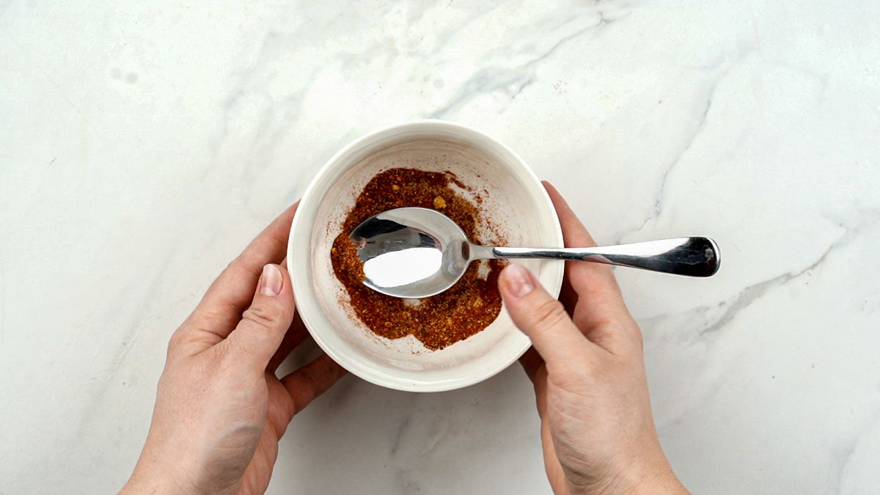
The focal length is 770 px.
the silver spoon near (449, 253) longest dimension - 18.5 centimeters
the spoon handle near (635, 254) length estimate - 11.0 centimeters
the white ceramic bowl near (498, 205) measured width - 13.4 centimeters
